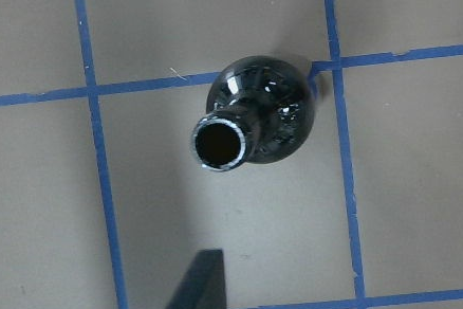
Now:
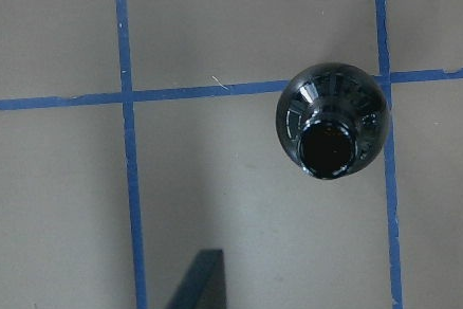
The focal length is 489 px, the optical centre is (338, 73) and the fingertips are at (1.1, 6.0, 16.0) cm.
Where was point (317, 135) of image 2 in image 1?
[213, 130]
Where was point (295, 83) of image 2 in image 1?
[224, 74]
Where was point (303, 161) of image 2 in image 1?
[199, 154]
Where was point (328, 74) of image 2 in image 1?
[255, 67]
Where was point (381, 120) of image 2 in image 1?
[304, 109]
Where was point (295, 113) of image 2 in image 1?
[221, 105]
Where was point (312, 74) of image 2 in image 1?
[241, 66]
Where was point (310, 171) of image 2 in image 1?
[205, 163]
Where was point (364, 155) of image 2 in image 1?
[289, 141]
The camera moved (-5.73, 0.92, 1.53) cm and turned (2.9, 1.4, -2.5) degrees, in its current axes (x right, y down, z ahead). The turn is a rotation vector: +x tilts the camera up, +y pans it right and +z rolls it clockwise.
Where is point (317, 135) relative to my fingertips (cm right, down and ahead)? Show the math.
Match in image 1: (213, 130)
Lens distortion: small
With the camera's turn undone = (213, 130) rotated by (-2.9, -1.4, 2.5) degrees = (196, 150)
Shift in x = 196 - 317 = -121 px
Pixels from centre = 196 - 338 = -142 px
Depth = (focal length × move right - pixels from centre × move ahead) / shift = (489 × (-5.73) - (-142) × 1.53) / (-121) = (-2801.97 - (-217.26)) / (-121) = -2584.71 / (-121) = 21.4 cm
Right of the camera = (x - centre x) × depth / focal length = (317 - 338) × 21.4 / 489 = -0.9 cm
Down from the camera = (y - centre y) × depth / focal length = (135 - 73) × 21.4 / 489 = 2.7 cm
From the fingertips = (right, down, depth) - fingertips = (-0.9, 2.7, 21.4) - (1.1, 6.0, 16.0) = (-2.0, -3.3, 5.4) cm
Is that point where the fingertips would close? no
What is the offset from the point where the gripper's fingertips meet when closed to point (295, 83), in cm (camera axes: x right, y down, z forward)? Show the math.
Match in image 1: (224, 74)
Lens distortion: small
With the camera's turn undone = (224, 74) rotated by (-2.9, -1.4, 2.5) degrees = (211, 94)
Shift in x = 211 - 295 = -84 px
Pixels from centre = 211 - 338 = -127 px
Depth = (focal length × move right - pixels from centre × move ahead) / shift = (489 × (-5.73) - (-127) × 1.53) / (-84) = (-2801.97 - (-194.31)) / (-84) = -2607.66 / (-84) = 31.0 cm
Right of the camera = (x - centre x) × depth / focal length = (295 - 338) × 31.0 / 489 = -2.7 cm
Down from the camera = (y - centre y) × depth / focal length = (83 - 73) × 31.0 / 489 = 0.6 cm
From the fingertips = (right, down, depth) - fingertips = (-2.7, 0.6, 31.0) - (1.1, 6.0, 16.0) = (-3.8, -5.4, 15.0) cm
Is that point where the fingertips would close? no
